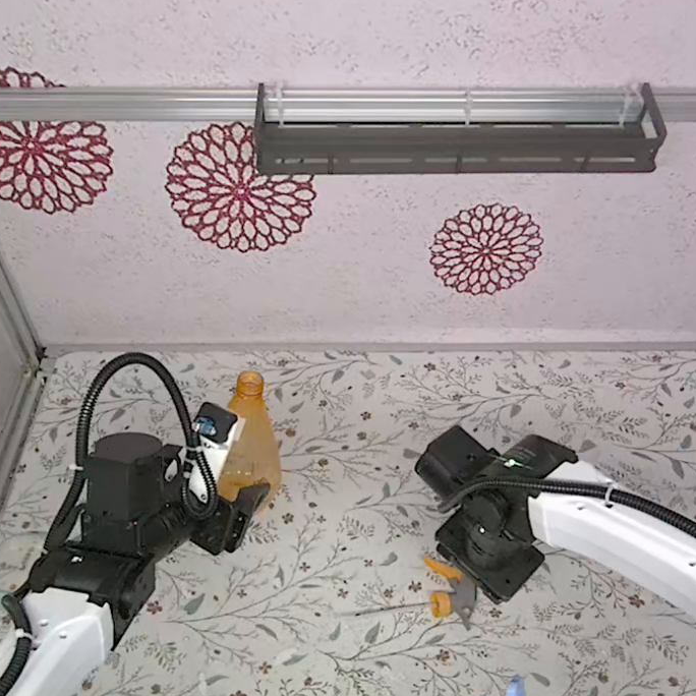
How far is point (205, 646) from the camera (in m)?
0.916
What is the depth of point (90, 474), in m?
0.621
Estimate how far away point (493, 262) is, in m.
1.168
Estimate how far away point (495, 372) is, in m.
1.214
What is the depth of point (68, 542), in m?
0.646
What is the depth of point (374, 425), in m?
1.145
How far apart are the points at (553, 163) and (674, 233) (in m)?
0.320
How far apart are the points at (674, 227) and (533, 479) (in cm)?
68.1
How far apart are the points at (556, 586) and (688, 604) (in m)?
0.453
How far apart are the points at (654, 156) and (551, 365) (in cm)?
39.3
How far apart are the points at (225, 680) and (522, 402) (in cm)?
59.9
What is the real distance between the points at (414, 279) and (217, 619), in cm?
59.3
